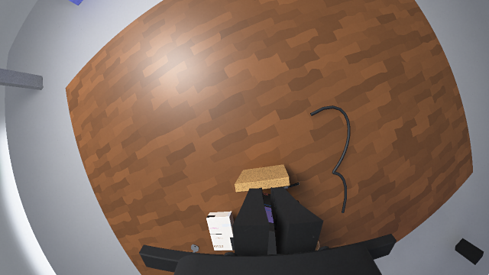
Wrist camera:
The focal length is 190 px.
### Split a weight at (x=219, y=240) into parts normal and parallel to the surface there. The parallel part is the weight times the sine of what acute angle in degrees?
0

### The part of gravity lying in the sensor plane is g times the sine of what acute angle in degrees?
7

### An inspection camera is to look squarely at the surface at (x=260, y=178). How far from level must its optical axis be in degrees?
2

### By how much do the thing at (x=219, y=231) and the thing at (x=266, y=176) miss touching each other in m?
0.080

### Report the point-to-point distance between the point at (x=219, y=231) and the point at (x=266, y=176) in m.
0.166

